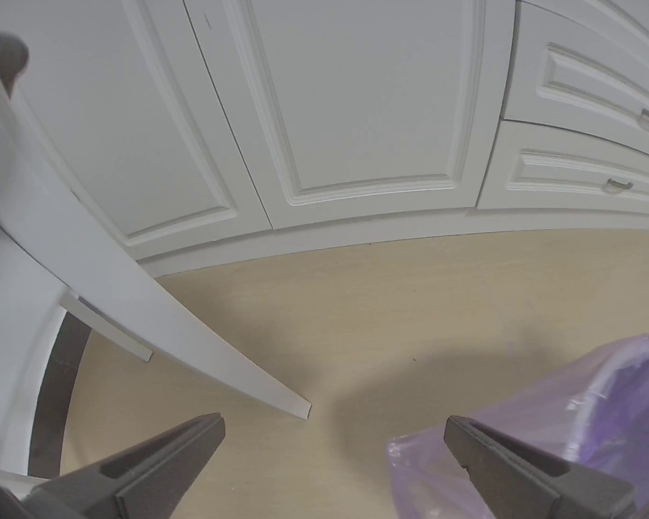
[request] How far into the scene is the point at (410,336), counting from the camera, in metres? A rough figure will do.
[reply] Around 0.38 metres.
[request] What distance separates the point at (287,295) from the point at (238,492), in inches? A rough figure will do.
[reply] I'd say 14 inches.
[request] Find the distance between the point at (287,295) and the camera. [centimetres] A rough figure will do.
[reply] It's about 48 centimetres away.
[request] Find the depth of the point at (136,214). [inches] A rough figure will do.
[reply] Depth: 17 inches.
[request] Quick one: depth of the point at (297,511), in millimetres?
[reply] That's 225 millimetres.
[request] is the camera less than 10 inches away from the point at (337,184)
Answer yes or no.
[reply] No
